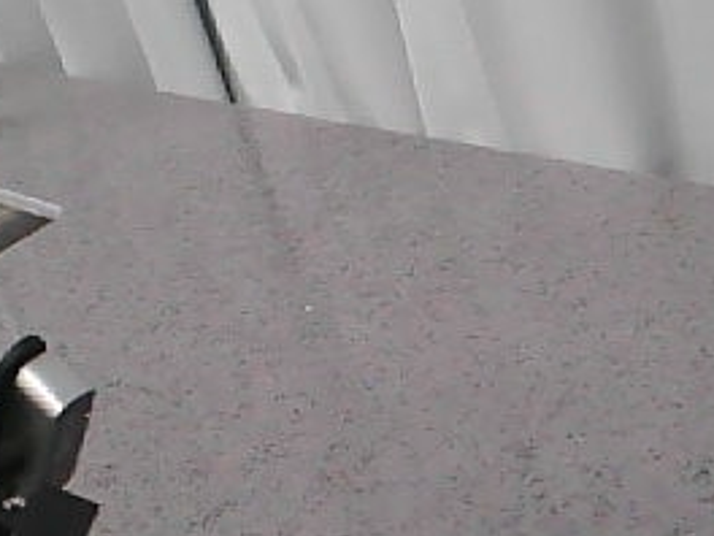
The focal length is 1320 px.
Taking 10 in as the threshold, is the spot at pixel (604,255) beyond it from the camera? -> yes
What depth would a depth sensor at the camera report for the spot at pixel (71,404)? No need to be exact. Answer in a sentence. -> It's roughly 19 in from the lens.
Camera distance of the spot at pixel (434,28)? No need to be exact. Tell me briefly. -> Maybe 34 in.
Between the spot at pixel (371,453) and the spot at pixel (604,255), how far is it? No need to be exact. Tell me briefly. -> roughly 7 in
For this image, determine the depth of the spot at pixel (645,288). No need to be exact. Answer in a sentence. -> The spot at pixel (645,288) sits about 28 in away.
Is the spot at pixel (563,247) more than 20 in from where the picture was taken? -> yes
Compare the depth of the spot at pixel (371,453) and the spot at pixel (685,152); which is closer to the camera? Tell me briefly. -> the spot at pixel (371,453)
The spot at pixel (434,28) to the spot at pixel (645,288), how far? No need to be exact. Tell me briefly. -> Just about 10 in.
